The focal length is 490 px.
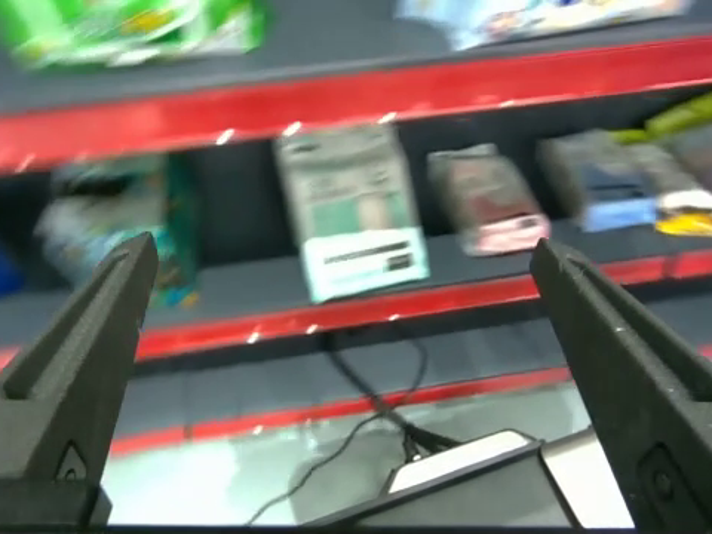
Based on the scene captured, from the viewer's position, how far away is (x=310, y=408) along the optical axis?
106.8 centimetres

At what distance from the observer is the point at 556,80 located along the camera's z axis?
0.44 m

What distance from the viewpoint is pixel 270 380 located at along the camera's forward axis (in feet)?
3.54

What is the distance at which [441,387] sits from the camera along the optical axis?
1129 mm

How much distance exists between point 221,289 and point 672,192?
769mm

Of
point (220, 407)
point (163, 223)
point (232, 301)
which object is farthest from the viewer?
point (220, 407)

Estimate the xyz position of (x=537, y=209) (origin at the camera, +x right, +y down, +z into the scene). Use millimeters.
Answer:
(292, -92, 826)

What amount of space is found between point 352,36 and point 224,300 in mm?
456

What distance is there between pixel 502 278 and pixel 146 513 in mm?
930

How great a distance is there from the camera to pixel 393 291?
0.77m

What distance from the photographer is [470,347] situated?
116.9cm

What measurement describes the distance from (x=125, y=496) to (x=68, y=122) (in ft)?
3.30

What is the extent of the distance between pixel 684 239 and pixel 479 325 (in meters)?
0.45

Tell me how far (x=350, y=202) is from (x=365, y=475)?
70.5 centimetres

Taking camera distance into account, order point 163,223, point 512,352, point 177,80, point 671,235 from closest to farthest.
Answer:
point 177,80
point 163,223
point 671,235
point 512,352

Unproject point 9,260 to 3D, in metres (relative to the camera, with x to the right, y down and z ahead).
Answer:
(-0.537, -0.011, 0.708)

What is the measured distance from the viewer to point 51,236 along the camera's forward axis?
56.5cm

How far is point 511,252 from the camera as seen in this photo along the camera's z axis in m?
0.83

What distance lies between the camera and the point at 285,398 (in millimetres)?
1067

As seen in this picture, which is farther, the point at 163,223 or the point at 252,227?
the point at 252,227

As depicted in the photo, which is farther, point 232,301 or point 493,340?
point 493,340

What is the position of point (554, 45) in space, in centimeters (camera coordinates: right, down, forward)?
(16.4, -18.6, 42.9)

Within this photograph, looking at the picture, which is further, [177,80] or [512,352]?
[512,352]
